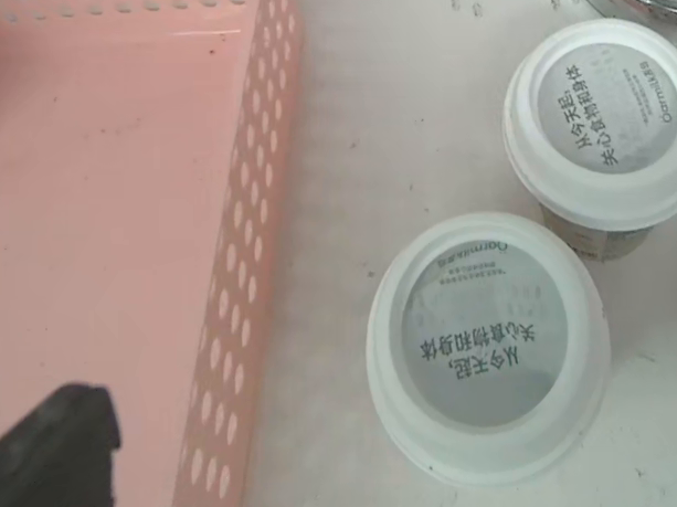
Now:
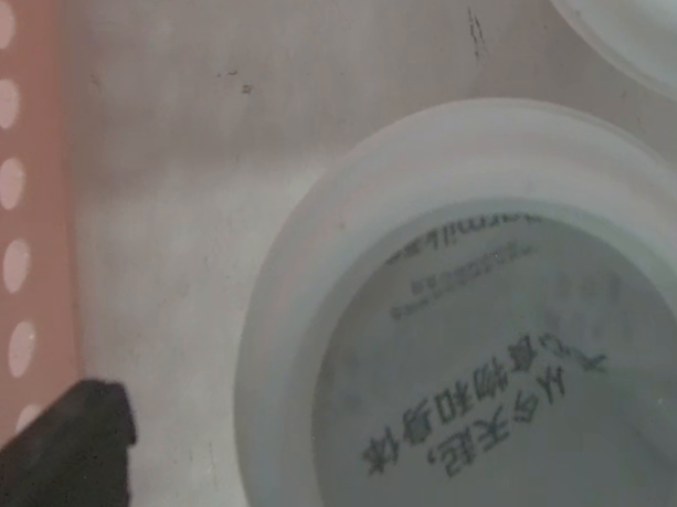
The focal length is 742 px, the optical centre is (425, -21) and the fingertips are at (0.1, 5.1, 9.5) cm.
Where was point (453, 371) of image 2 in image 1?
[465, 326]
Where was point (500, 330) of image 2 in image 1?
[488, 315]
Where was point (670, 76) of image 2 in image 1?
[566, 208]
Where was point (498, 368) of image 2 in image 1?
[485, 333]
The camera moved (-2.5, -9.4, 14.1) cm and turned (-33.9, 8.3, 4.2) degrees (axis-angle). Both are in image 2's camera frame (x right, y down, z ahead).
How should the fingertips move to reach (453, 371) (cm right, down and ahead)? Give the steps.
Match in image 1: (465, 326)
Lens distortion: small
Without the rotation = (465, 326) rotated by (33.9, -8.3, -4.2) degrees = (363, -136)
Parallax in y = -136 - 371 = -507 px
Pixels from centre = -136 - (-21) = -115 px
Depth = (focal length * move down - pixels from centre * move ahead) / parallax = (742 * (-9.4) - (-115) * 14.1) / (-507) = (-6974.8 - (-1621.5)) / (-507) = -5353.3 / (-507) = 10.6 cm
Right of the camera ~ 0.4 cm
Down from the camera ~ 5.2 cm
From the fingertips = (right, down, depth) - fingertips = (0.4, 5.2, 10.6) - (0.1, 5.1, 9.5) = (0.3, 0.1, 1.1) cm
Between the fingers? maybe
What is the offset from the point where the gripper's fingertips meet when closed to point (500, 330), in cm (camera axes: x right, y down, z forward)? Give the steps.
Match in image 1: (488, 315)
Lens distortion: small
Without the rotation = (488, 315) rotated by (33.9, -8.3, -4.2) degrees = (383, -147)
Parallax in y = -147 - 330 = -477 px
Pixels from centre = -147 - (-21) = -126 px
Depth = (focal length * move down - pixels from centre * move ahead) / parallax = (742 * (-9.4) - (-126) * 14.1) / (-477) = (-6974.8 - (-1776.6)) / (-477) = -5198.2 / (-477) = 10.9 cm
Right of the camera ~ 1.1 cm
Down from the camera ~ 4.8 cm
From the fingertips = (right, down, depth) - fingertips = (1.1, 4.8, 10.9) - (0.1, 5.1, 9.5) = (1.0, -0.3, 1.4) cm
Between the fingers? maybe
